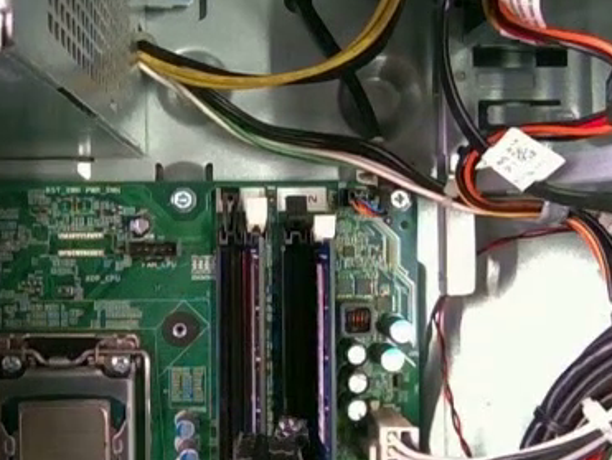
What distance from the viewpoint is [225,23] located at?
227 mm

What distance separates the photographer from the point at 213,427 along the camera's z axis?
21.9cm

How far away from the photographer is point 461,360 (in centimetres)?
24.3

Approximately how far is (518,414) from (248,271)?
0.373ft

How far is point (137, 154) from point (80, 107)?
0.309 feet

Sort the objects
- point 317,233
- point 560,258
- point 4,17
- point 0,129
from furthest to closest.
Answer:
point 560,258
point 317,233
point 0,129
point 4,17

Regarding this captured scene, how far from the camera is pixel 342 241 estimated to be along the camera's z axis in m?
0.223

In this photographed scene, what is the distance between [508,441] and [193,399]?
0.115 metres

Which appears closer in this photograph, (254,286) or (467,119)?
(467,119)

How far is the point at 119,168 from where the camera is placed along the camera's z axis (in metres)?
0.218

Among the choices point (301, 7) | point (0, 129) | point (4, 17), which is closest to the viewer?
point (4, 17)

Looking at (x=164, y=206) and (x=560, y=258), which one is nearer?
(x=164, y=206)

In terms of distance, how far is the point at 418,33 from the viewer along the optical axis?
9.28 inches

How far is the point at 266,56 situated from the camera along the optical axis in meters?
0.229

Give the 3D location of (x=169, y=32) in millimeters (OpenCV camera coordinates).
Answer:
(-48, -70, 225)

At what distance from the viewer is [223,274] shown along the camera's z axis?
21.5 centimetres

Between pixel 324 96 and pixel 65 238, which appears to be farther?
pixel 324 96

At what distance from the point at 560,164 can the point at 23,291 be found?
0.538ft

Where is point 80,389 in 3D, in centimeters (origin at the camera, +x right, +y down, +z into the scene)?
(-7.3, 5.2, 20.7)

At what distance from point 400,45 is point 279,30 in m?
0.043

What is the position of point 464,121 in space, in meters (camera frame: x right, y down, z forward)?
(0.039, -0.027, 0.167)

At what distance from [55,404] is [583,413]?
0.156 m

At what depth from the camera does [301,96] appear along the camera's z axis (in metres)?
0.230
